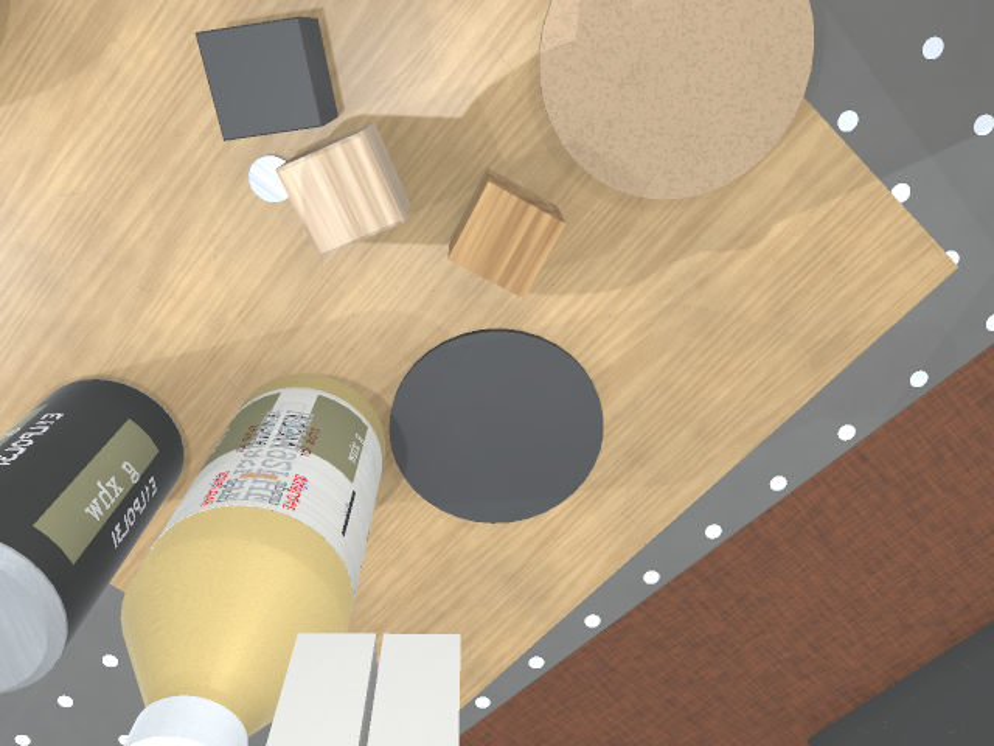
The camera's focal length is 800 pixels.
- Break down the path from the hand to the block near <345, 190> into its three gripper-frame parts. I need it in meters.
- Roughly 0.034 m left, 0.020 m up and 0.212 m forward.
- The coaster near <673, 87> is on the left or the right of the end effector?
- Right for the coaster near <673, 87>.
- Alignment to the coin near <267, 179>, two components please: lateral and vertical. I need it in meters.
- Go 0.070 m left and 0.018 m up.
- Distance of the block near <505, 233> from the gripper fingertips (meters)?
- The fingertips are 0.216 m from the block near <505, 233>.
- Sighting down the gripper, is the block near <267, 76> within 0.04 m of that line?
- No
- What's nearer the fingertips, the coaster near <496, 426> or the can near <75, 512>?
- The can — that one's closer.
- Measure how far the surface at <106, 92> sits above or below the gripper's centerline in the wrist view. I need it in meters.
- Jog 0.051 m up.
